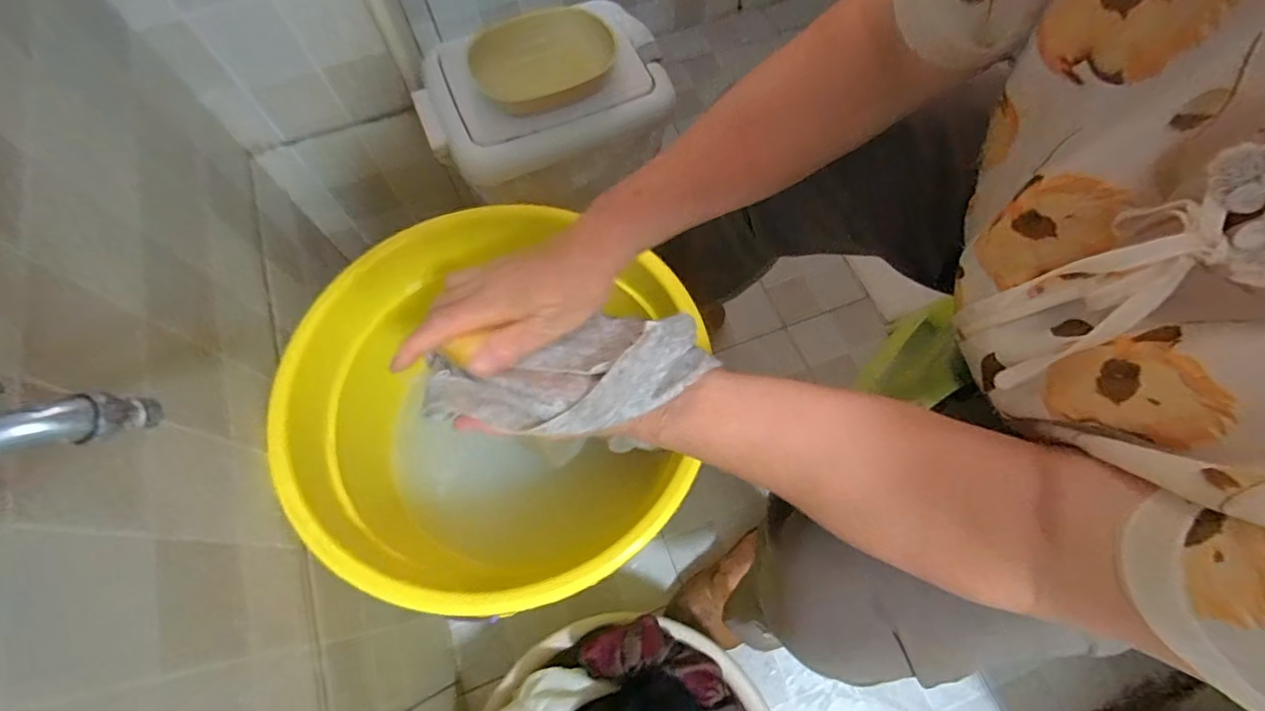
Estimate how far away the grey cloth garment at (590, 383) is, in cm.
31.9
